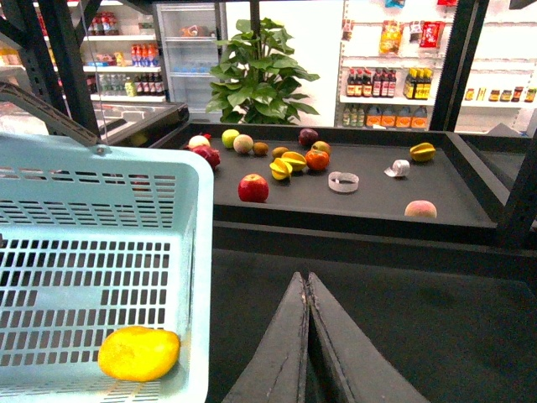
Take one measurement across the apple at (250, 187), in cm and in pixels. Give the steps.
True size: about 8.8 cm
Edges: (238, 187), (268, 187)
Apparent size = 268 - 238 = 30 px
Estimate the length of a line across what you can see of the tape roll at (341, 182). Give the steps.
True size: about 9.7 cm
Edges: (328, 180), (358, 184)
Apparent size = sqrt((358 - 328)^2 + (184 - 180)^2) = 30 px
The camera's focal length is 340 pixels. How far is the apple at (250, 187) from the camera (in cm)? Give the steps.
Depth = focal length * true size / apparent size = 340 * 8.8 / 30 = 99.7 cm
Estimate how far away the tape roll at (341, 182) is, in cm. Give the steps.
Depth = focal length * true size / apparent size = 340 * 9.7 / 30 = 109.9 cm
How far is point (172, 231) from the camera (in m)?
0.538
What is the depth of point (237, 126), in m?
1.536
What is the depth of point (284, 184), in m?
1.120
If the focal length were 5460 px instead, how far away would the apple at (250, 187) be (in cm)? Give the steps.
Depth = focal length * true size / apparent size = 5460 * 8.8 / 30 = 1601.6 cm
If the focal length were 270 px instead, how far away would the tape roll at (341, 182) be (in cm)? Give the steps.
Depth = focal length * true size / apparent size = 270 * 9.7 / 30 = 87.3 cm
